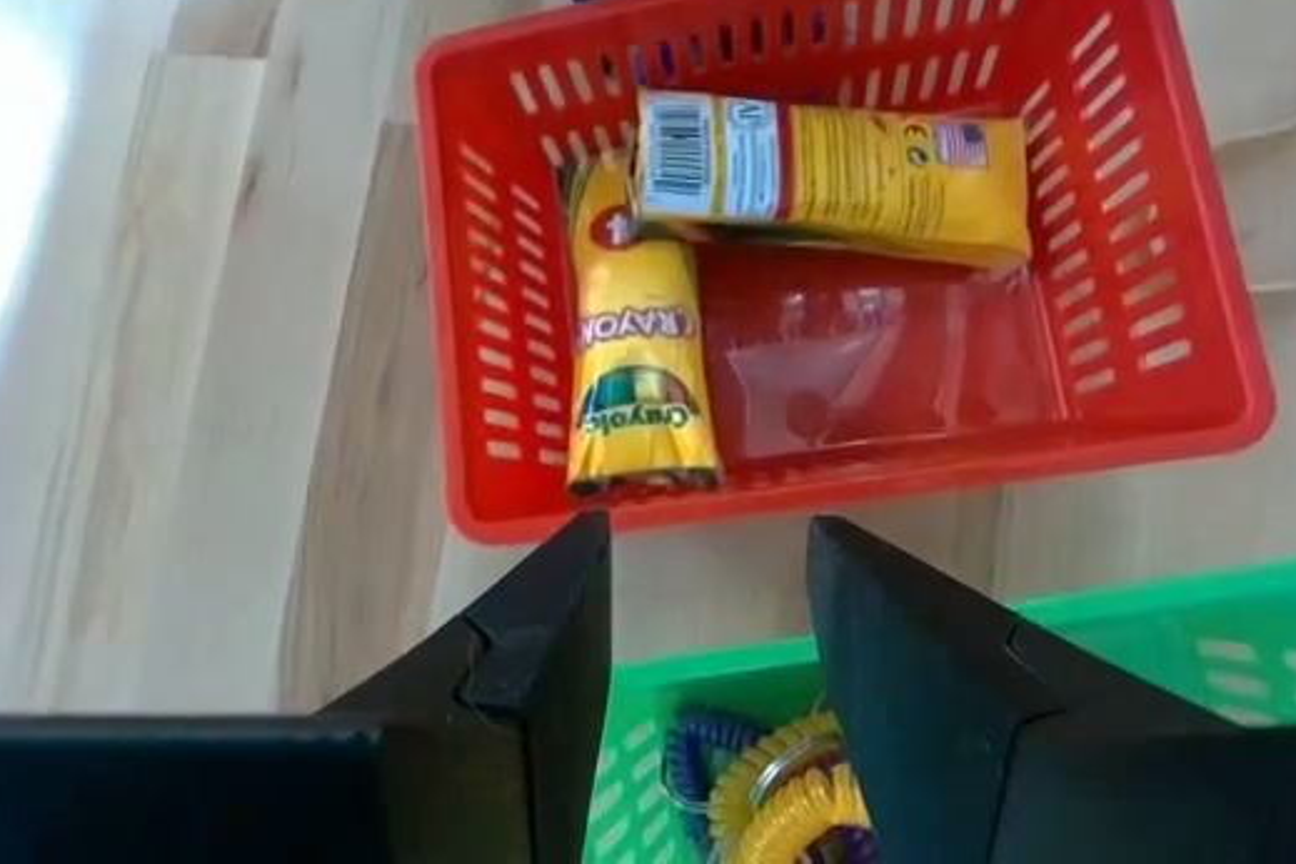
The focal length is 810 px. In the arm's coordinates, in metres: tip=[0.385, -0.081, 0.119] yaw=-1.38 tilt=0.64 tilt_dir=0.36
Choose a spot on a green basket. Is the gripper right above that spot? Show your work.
Green basket: at (1284, 643)
Where the gripper would land: (724, 603)
Offset right in the picture ≈ 0.108 m
Offset up in the picture ≈ -0.011 m
Picture right, in the arm's axes = (cos(yaw), sin(yaw)) = (cos(-1.38), sin(-1.38)) = (0.190, -0.982)
Picture up, in the arm's axes = (-sin(yaw), cos(yaw)) = (0.982, 0.190)
Move = offset right · picture right + offset up · picture up = 0.108 · (0.190, -0.982) + (-0.011) · (0.982, 0.190) = (0.010, -0.108) m
Target = tip + move = (0.385, -0.081) + (0.010, -0.108) = (0.395, -0.189) m
Length of the move = √(0.010² + (-0.108)²) = 0.108 m
Lined up (within 0.02 m)? 0.108 ≥ 0.02, so no
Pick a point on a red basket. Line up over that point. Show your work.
Red basket: at (1080, 365)
Where the gripper would land: (724, 603)
Offset right in the picture ≈ 0.085 m
Offset up in the picture ≈ 0.052 m
Picture right, in the arm's axes = (cos(yaw), sin(yaw)) = (cos(-1.38), sin(-1.38)) = (0.190, -0.982)
Picture up, in the arm's axes = (-sin(yaw), cos(yaw)) = (0.982, 0.190)
Move = offset right · picture right + offset up · picture up = 0.085 · (0.190, -0.982) + 0.052 · (0.982, 0.190) = (0.067, -0.074) m
Target = tip + move = (0.385, -0.081) + (0.067, -0.074) = (0.452, -0.155) m
Length of the move = √(0.067² + (-0.074)²) = 0.100 m
Lined up before moving (within 0.02 m)? 0.100 ≥ 0.02, so no
